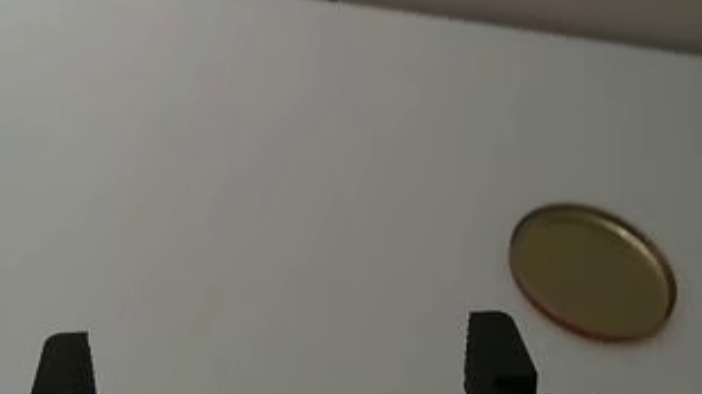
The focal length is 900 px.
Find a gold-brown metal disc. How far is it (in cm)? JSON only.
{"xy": [587, 268], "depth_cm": 33.4}
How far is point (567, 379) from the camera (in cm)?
30.6
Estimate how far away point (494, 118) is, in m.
0.39
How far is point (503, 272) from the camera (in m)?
0.33
